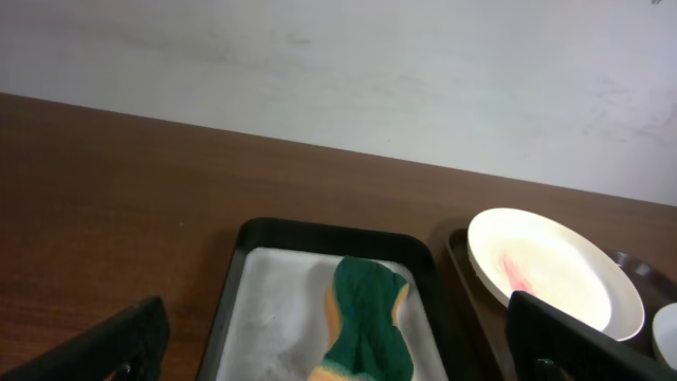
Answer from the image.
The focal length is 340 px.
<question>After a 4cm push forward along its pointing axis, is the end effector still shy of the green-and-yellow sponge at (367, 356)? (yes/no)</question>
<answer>Yes.</answer>
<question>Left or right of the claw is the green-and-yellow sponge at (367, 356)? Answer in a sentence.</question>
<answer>To center on the green-and-yellow sponge at (367, 356), the arm must translate right.</answer>
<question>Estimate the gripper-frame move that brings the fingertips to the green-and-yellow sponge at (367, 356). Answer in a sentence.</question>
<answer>Using the gripper's own axes, the move from the fingertips to the green-and-yellow sponge at (367, 356) is 2.1cm right, 14.0cm down and 9.6cm forward.</answer>
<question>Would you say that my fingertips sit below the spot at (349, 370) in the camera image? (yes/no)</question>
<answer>No.</answer>
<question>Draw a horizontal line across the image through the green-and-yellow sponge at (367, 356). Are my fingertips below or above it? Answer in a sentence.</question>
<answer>The fingertips appear above the green-and-yellow sponge at (367, 356) in the image.</answer>
